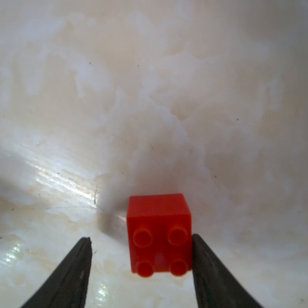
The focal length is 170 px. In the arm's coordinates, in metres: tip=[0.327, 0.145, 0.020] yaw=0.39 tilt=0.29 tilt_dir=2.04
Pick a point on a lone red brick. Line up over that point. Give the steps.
Lone red brick: pixel (159, 234)
Where the gripper would land: (141, 247)
Offset right in the image ≈ 0.009 m
Offset up in the image ≈ 0.014 m
Image right, in the arm's axes = (cos(yaw), sin(yaw)) = (cos(0.39), sin(0.39)) = (0.925, 0.380)
Image up, in the arm's axes = (-sin(yaw), cos(yaw)) = (-0.380, 0.925)
Move = offset right × image right + offset up × image up = 0.009 × (0.925, 0.380) + 0.014 × (-0.380, 0.925) = (0.003, 0.016) m
Target = tip + move = (0.327, 0.145) + (0.003, 0.016) = (0.330, 0.161) m
Length of the move = √(0.003² + 0.016²) = 0.016 m
Lined up before the move (within 0.02 m)? 0.016 < 0.02, so yes
